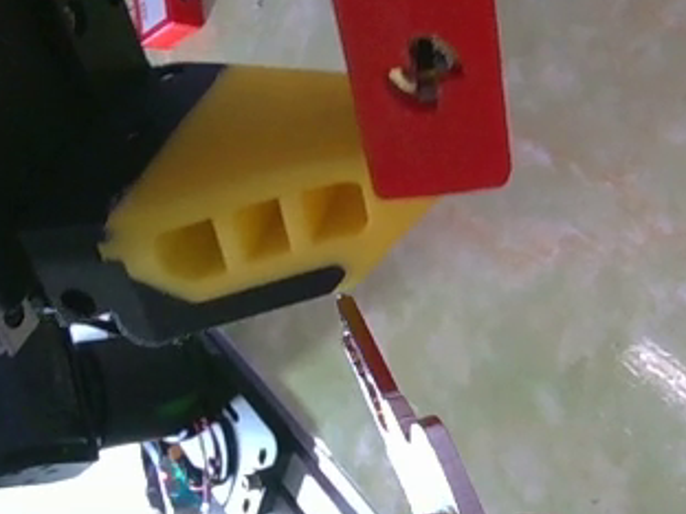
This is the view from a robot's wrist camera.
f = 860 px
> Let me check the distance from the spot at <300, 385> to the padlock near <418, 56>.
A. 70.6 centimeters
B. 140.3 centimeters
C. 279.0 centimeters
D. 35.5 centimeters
D.
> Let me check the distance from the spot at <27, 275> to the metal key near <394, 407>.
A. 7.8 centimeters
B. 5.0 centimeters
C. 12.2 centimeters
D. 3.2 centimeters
A.
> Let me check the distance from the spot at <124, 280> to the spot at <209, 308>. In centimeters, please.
1.4 centimeters
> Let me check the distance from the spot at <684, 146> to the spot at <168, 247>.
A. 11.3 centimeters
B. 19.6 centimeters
B.
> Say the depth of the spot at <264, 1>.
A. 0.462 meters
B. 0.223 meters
A.
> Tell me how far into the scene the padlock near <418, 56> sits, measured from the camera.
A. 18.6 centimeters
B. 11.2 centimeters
B.
